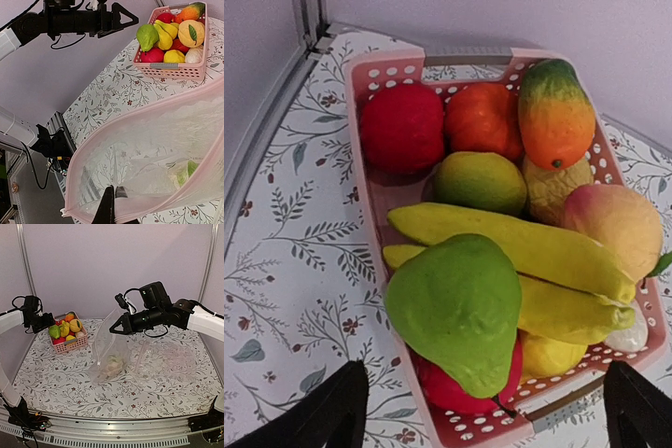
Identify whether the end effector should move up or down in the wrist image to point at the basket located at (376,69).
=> Shift up.
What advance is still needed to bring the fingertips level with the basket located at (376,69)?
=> Still 188 mm.
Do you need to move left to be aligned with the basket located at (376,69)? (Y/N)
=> Y
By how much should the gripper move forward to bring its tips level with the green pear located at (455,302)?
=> About 43 mm along the axis.
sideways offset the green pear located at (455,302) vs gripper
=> 13 mm to the left, roughly.
